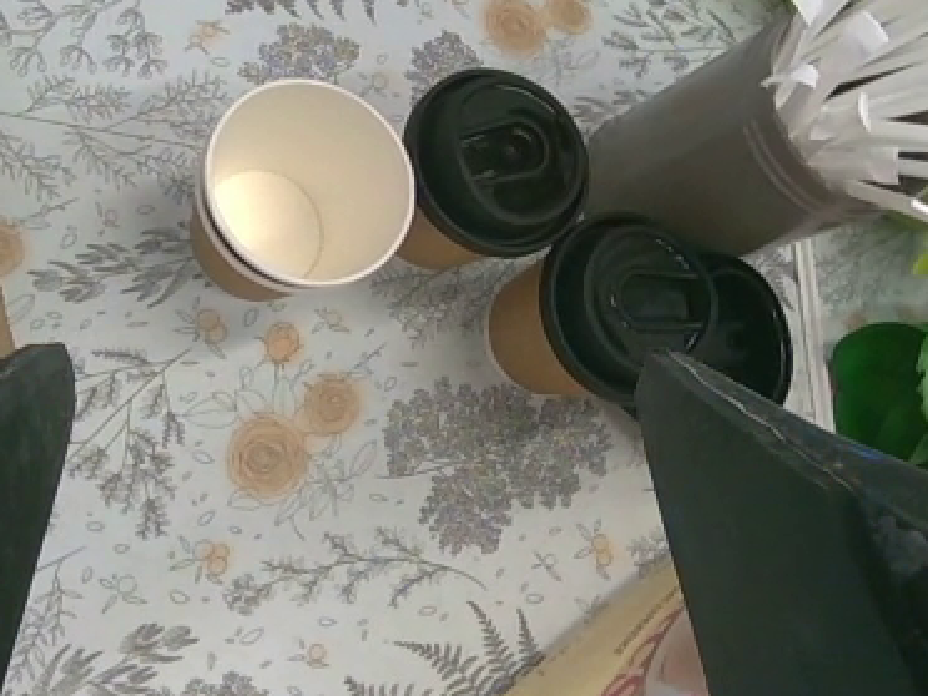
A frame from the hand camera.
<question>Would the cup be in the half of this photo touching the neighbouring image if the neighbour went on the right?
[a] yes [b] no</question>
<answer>b</answer>
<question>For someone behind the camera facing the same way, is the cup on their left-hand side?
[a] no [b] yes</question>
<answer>b</answer>
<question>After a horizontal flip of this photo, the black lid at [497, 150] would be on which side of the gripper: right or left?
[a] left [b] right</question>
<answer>a</answer>
